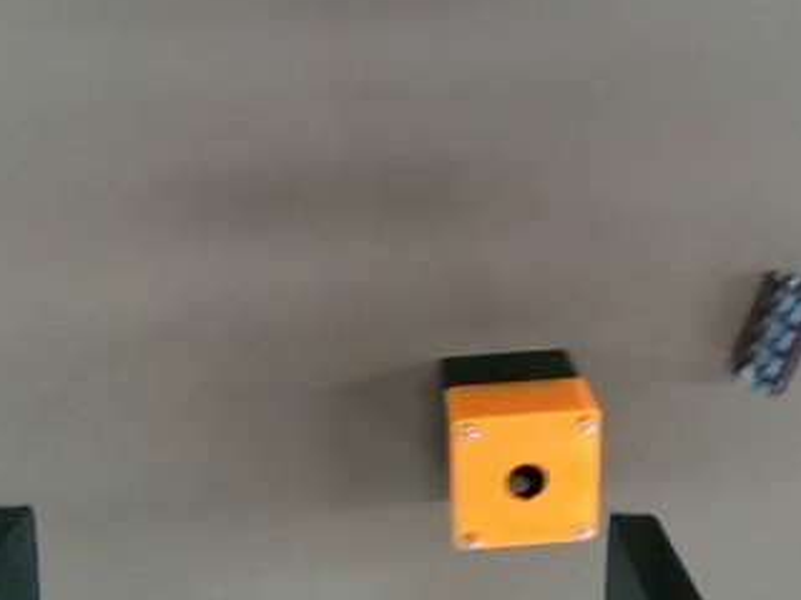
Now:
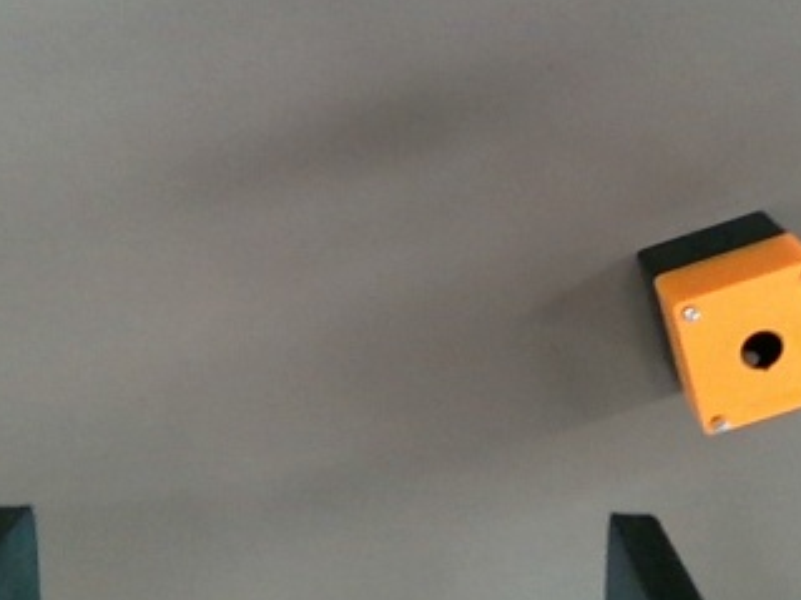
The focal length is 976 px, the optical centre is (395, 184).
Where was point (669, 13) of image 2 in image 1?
[523, 148]
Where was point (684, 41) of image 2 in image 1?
[531, 176]
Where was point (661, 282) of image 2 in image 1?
[452, 394]
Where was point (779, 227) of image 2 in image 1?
[573, 370]
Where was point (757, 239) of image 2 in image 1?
[549, 377]
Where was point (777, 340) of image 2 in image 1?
[542, 475]
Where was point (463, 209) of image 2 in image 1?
[287, 276]
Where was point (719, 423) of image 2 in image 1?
[470, 540]
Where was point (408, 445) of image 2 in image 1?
[176, 487]
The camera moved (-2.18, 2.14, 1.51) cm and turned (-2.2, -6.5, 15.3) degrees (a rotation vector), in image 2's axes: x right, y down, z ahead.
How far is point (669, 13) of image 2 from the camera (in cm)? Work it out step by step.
In image 1: (523, 148)
Lens distortion: small
Without the rotation = (523, 148) rotated by (2.2, 6.5, -15.3) degrees = (617, 61)
Disparity in x = 617 - 669 = -52 px
Pixels from centre = 617 - 395 = 222 px
Depth = (focal length * move right - pixels from centre * move ahead) / disparity = (976 * (-2.18) - 222 * 1.51) / (-52) = (-2127.68 - 335.22) / (-52) = -2462.9 / (-52) = 47.4 cm
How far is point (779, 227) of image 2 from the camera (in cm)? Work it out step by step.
In image 1: (573, 370)
Lens distortion: small
Without the rotation = (573, 370) rotated by (2.2, 6.5, -15.3) degrees = (727, 267)
Disparity in x = 727 - 779 = -52 px
Pixels from centre = 727 - 395 = 332 px
Depth = (focal length * move right - pixels from centre * move ahead) / disparity = (976 * (-2.18) - 332 * 1.51) / (-52) = (-2127.68 - 501.32) / (-52) = -2629 / (-52) = 50.6 cm
